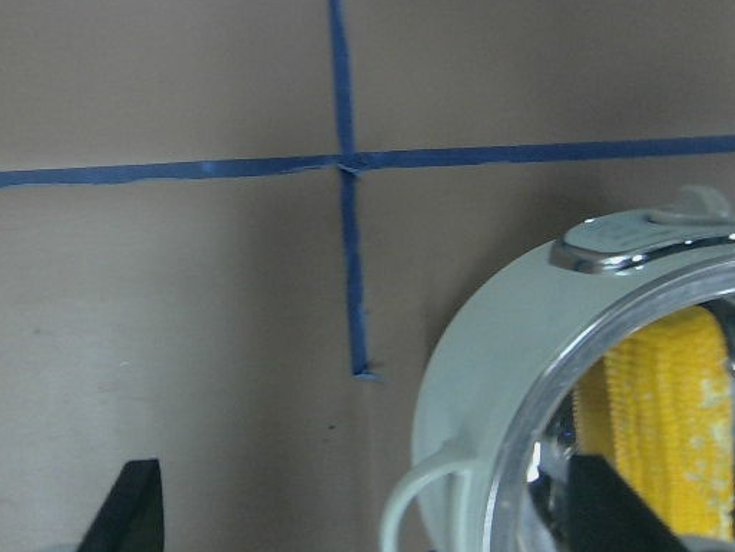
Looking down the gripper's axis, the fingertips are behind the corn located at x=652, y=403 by 17 cm.
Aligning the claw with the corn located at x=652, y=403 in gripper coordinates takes 16 cm to the right and 5 cm down.
